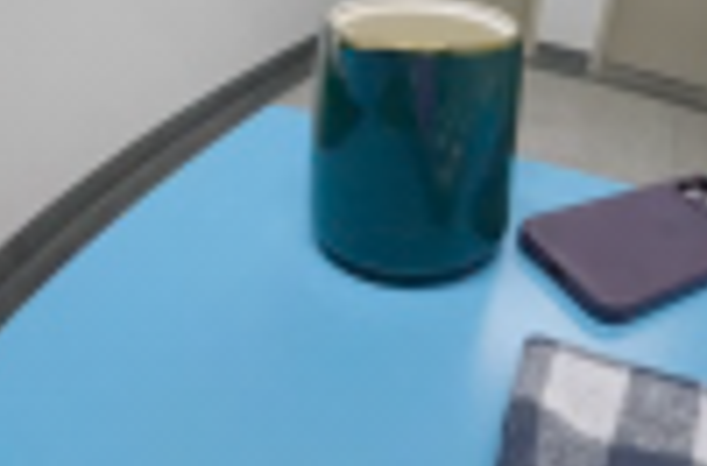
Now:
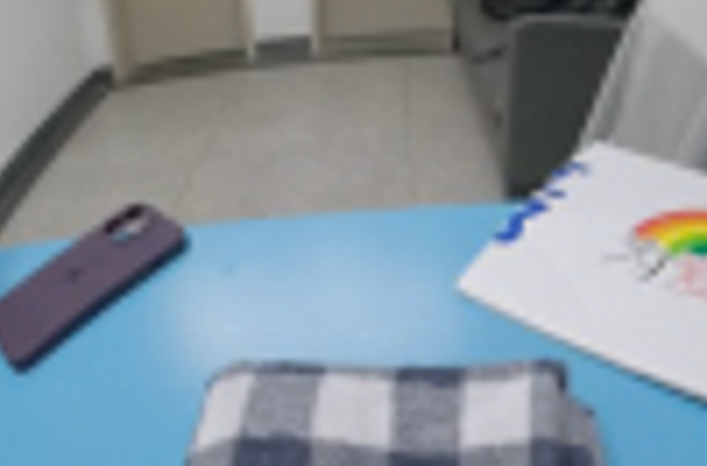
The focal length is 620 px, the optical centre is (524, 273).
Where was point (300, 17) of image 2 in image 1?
[587, 32]
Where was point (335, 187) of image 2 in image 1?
hidden
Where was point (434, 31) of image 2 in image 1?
out of view
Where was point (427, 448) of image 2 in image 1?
out of view
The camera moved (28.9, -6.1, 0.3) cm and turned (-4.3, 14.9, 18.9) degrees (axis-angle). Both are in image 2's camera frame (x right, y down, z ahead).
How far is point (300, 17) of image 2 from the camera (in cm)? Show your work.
Same point in image 1: (587, 32)
Lens distortion: too large to triangulate
Estimated depth ~ 322.9 cm
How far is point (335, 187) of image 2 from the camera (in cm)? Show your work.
Same point in image 1: hidden, so can't triangulate
Estimated depth ~ 221.9 cm
